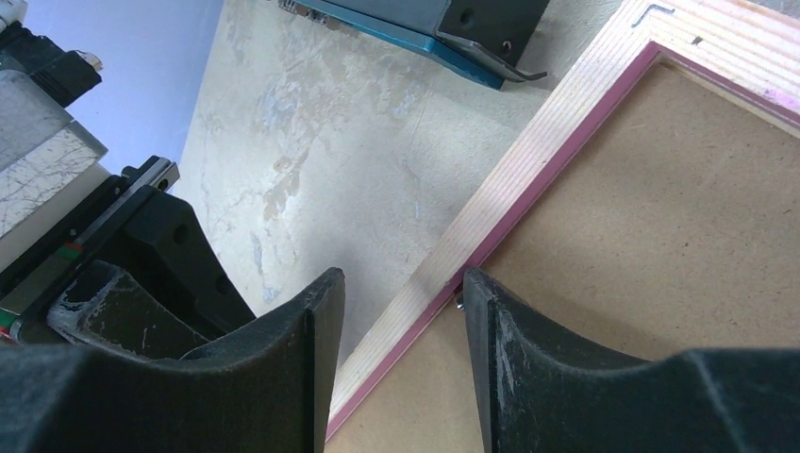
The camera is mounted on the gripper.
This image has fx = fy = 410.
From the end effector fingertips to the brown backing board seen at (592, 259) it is 2.5 inches.
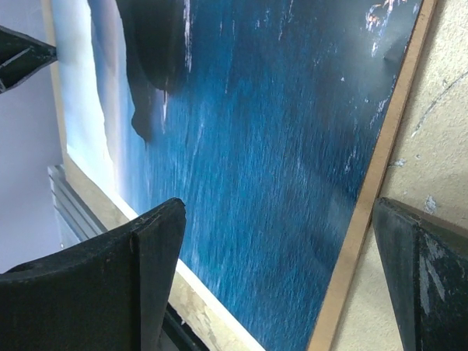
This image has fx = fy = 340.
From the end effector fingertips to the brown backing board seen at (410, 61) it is 3.1 inches.
